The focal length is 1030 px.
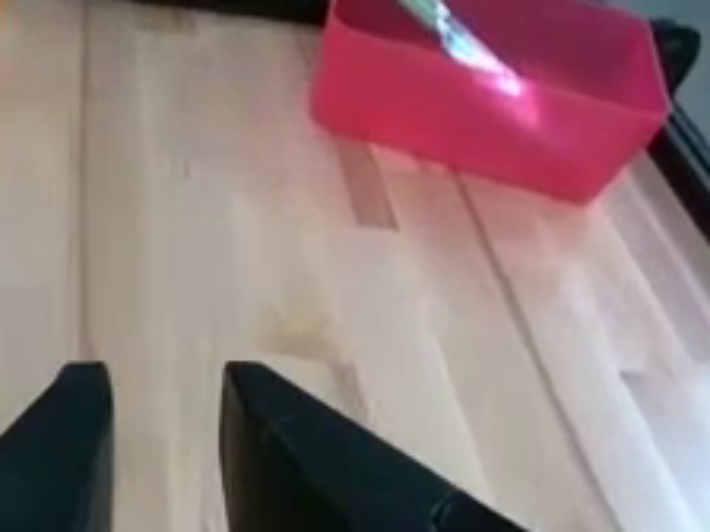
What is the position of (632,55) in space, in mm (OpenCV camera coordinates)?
(159, -127, 670)

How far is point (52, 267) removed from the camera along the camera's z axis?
1.486 ft

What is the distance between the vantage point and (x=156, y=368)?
1.409 ft

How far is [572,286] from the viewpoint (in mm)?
564

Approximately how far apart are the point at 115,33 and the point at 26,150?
140 millimetres

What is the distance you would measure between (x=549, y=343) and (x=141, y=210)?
8.05 inches

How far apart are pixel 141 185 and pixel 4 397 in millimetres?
160

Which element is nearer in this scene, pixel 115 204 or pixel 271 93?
pixel 115 204

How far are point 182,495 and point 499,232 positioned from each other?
259mm

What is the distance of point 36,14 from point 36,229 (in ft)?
0.662

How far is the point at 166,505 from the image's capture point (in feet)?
1.255

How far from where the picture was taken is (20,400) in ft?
1.291

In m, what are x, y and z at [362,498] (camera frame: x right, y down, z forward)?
(0.000, 0.017, 0.077)

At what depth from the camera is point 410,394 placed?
0.469 metres

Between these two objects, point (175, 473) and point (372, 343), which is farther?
point (372, 343)

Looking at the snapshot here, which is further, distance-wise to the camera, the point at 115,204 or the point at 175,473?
the point at 115,204

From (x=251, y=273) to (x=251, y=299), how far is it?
16mm

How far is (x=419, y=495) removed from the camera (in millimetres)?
79

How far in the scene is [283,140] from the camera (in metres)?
0.586

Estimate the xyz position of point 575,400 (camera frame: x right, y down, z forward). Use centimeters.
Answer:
(9.4, 6.0, 50.0)

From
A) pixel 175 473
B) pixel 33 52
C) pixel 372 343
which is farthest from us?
pixel 33 52

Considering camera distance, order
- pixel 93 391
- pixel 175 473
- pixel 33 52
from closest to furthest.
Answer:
pixel 93 391
pixel 175 473
pixel 33 52

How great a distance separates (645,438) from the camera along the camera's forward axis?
19.57 inches
